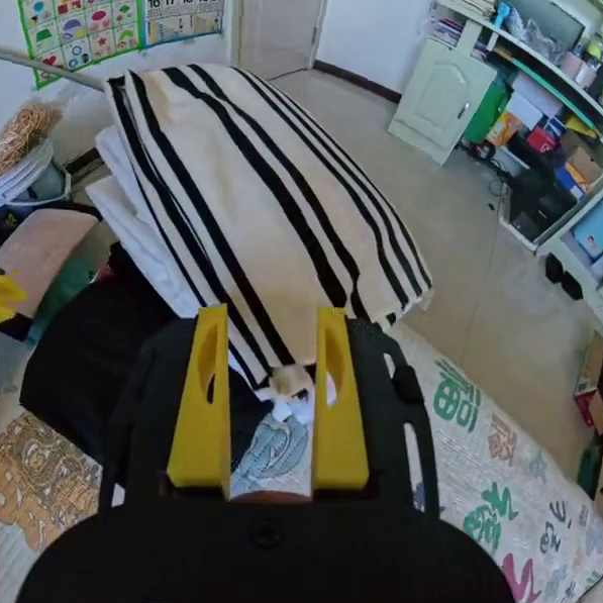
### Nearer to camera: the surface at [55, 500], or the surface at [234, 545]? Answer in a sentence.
It looks like the surface at [234, 545] is nearer.

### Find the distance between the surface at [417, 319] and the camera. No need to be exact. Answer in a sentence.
It's 87 centimeters away.

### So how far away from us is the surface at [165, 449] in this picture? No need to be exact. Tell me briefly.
Roughly 6 centimeters.

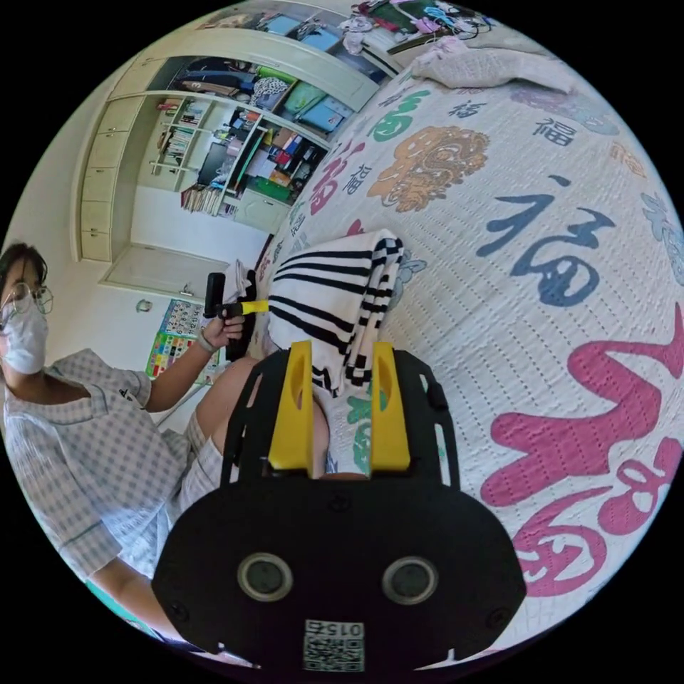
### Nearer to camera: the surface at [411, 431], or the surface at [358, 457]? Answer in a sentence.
It looks like the surface at [411, 431] is nearer.

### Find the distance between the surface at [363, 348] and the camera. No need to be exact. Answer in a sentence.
It's 19 centimeters away.

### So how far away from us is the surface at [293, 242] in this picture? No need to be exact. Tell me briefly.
Roughly 44 centimeters.

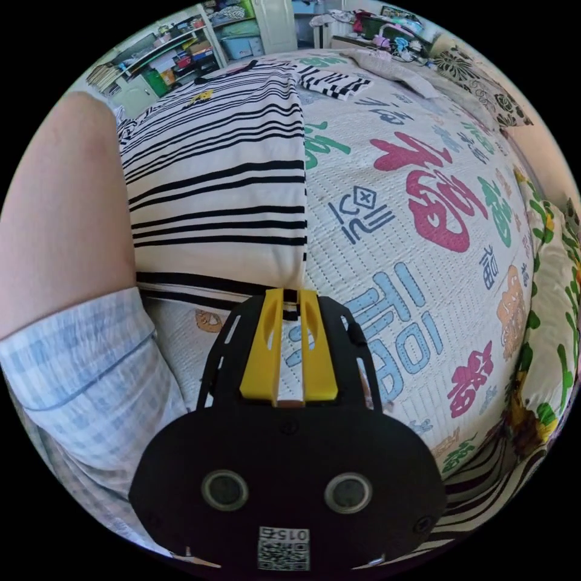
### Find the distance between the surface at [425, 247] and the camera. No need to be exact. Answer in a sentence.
It's 14 centimeters away.

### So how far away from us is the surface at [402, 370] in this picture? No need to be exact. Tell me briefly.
Roughly 14 centimeters.

